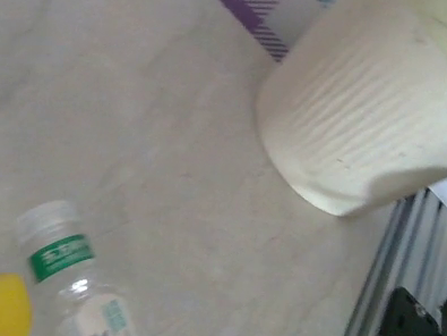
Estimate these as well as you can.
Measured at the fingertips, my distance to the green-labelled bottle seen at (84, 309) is 0.216 m.
